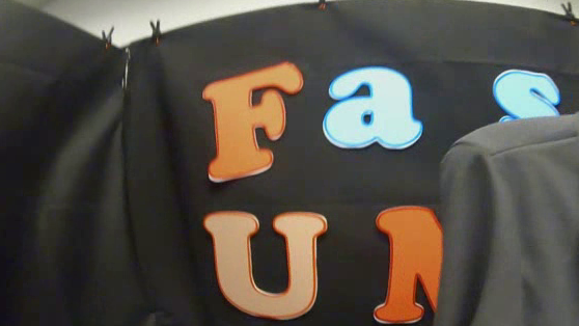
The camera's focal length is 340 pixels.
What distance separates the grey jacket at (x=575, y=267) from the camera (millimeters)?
about 150mm
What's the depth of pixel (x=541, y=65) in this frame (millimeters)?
about 769mm
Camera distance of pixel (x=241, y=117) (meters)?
about 0.911m
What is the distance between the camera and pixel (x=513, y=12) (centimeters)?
about 83.8cm
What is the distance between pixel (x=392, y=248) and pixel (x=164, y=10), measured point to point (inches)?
about 59.3in
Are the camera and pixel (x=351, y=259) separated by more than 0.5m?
yes
